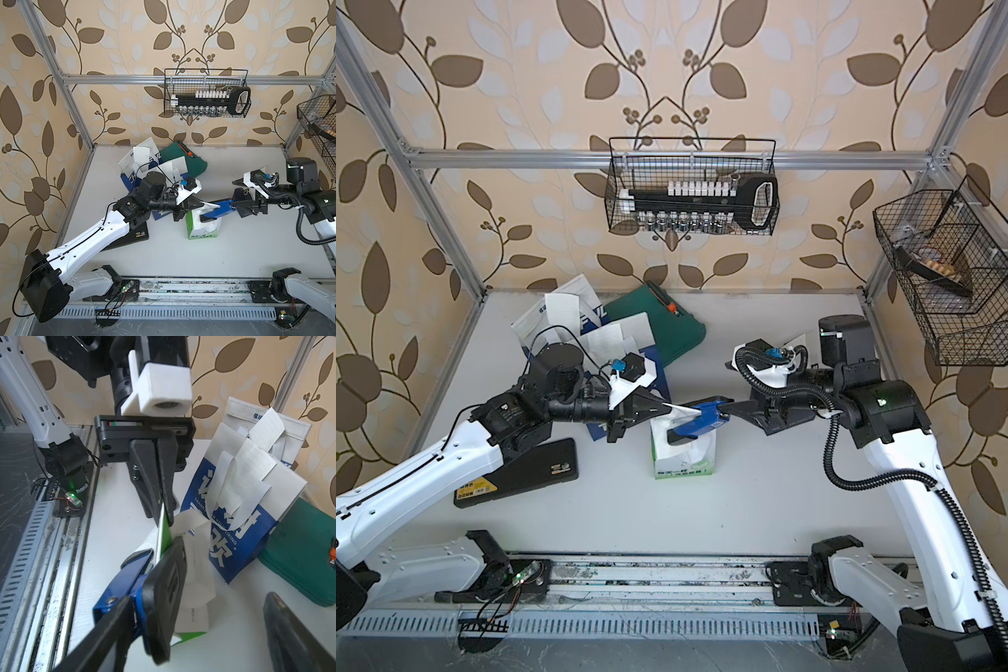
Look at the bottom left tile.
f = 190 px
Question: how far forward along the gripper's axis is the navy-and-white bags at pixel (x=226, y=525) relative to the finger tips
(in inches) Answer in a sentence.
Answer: Counting only the direction the gripper points, the navy-and-white bags at pixel (x=226, y=525) is ahead of the jaw tips by 10.7 inches.

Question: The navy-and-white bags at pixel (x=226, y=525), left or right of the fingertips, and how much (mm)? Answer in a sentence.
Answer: The sideways correction needed to align the end effector with the navy-and-white bags at pixel (x=226, y=525) is 65 millimetres right.

